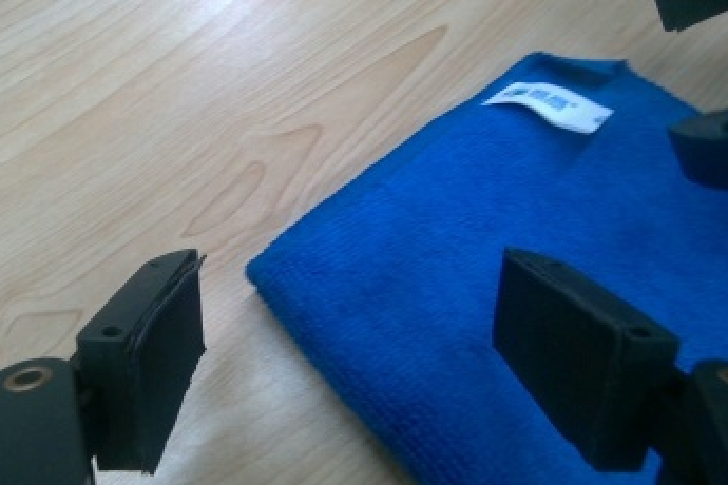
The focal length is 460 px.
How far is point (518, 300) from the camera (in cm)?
8.9
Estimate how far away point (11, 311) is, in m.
0.136
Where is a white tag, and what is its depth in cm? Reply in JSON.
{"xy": [564, 108], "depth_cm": 14.2}
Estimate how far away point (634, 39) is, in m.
0.182
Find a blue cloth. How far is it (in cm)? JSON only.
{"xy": [376, 279], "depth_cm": 12.6}
